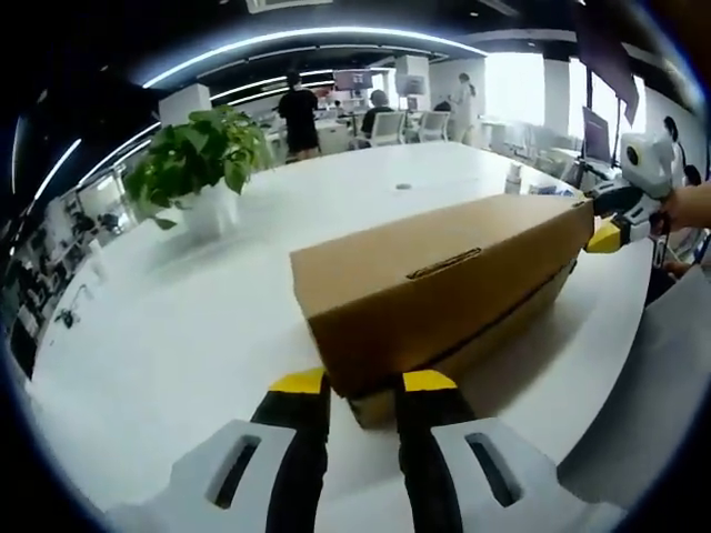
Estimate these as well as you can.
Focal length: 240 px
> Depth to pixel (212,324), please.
11 in or so.
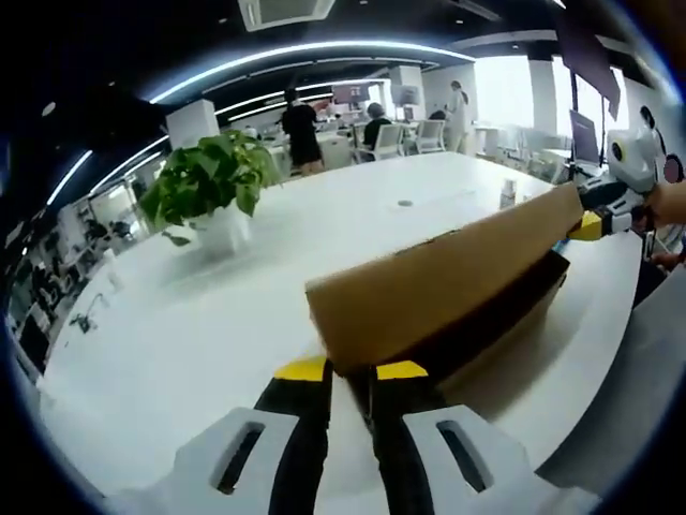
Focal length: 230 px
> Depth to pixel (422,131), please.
109 in or so.
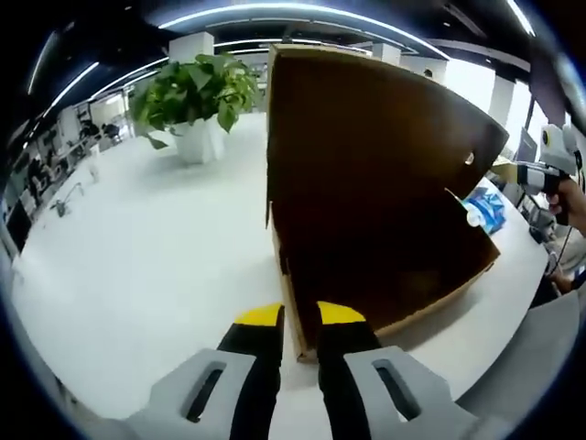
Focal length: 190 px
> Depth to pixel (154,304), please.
7 in or so.
